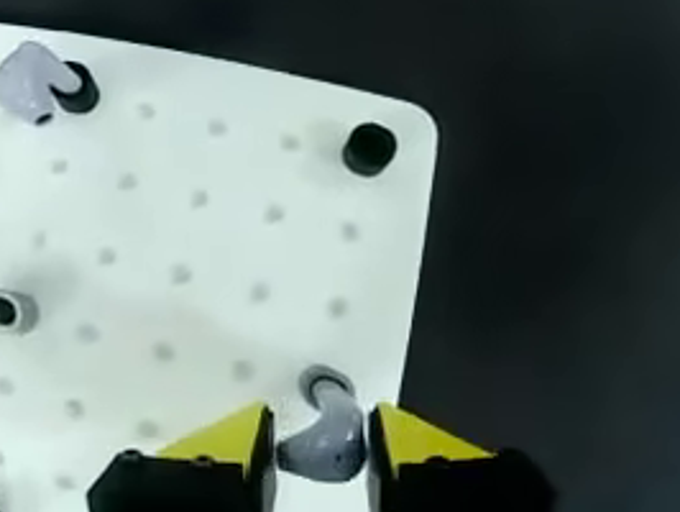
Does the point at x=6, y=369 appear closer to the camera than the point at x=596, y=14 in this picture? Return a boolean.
true
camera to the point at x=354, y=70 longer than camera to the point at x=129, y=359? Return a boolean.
true
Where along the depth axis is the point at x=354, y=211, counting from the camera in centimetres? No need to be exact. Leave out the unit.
14
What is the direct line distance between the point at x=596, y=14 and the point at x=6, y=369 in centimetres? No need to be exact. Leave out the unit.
23
